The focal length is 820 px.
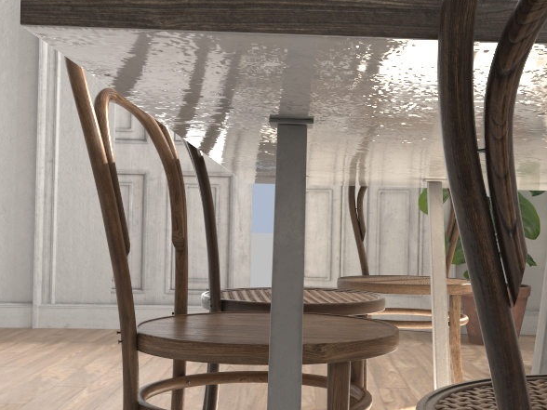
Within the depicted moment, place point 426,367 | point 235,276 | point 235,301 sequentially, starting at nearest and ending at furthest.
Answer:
point 235,301 → point 426,367 → point 235,276

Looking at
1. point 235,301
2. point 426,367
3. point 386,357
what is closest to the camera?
point 235,301

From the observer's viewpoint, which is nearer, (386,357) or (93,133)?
(93,133)

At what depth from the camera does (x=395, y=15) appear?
1.84ft

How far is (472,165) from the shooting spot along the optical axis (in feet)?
1.81

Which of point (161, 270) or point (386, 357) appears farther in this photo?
point (161, 270)

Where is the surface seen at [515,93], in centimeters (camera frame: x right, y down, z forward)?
(16, -8, 54)

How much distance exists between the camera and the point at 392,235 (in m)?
4.88

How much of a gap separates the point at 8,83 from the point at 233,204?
1.43 m

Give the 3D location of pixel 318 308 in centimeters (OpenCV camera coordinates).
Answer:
(10, 22, 176)

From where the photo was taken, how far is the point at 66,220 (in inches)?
189

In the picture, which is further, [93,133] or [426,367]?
[426,367]

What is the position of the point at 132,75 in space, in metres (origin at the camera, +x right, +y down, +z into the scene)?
(-0.12, -0.12, 0.75)

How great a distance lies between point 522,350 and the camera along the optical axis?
4075mm

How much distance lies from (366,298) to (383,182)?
0.64 metres

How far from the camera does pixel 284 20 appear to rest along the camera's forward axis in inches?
22.3

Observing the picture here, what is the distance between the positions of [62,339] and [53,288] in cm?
55

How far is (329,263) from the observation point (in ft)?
16.5

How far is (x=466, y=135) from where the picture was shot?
0.55 m

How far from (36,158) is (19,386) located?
6.32ft

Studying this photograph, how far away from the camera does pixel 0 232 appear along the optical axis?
482 centimetres

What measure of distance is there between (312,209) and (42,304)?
1.65 metres

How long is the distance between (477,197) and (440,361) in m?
1.58
